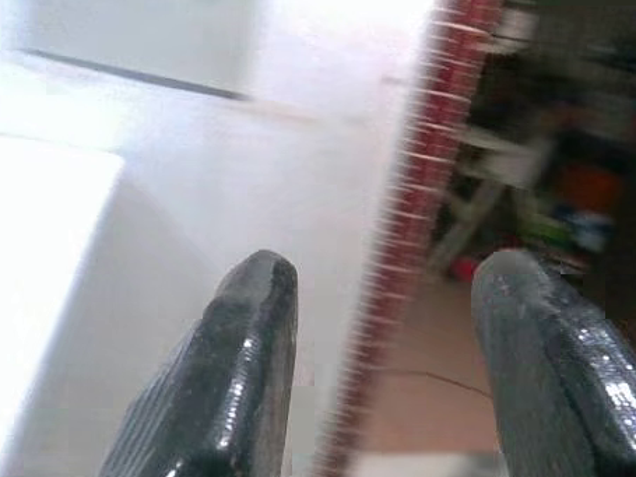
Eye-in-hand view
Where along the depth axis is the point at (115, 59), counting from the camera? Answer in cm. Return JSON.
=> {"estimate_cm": 81.5}
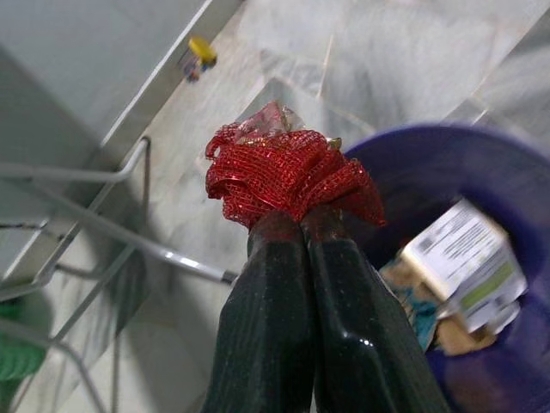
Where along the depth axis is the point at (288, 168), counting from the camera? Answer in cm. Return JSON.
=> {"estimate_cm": 10.5}
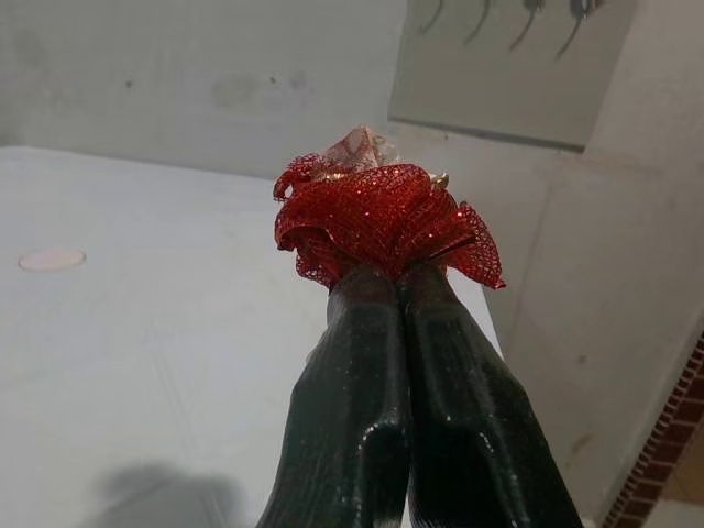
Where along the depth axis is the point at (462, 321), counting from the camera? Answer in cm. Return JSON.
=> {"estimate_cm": 7.3}
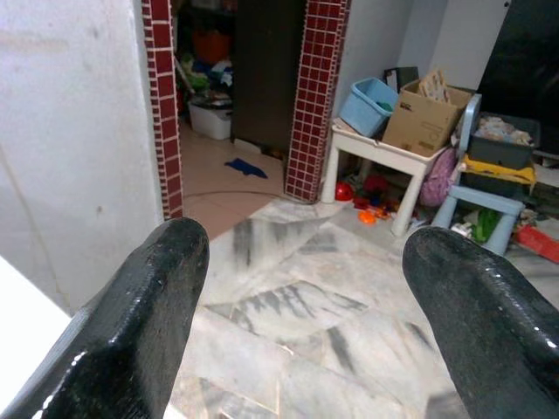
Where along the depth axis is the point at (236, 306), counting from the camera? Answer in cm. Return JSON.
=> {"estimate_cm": 118.8}
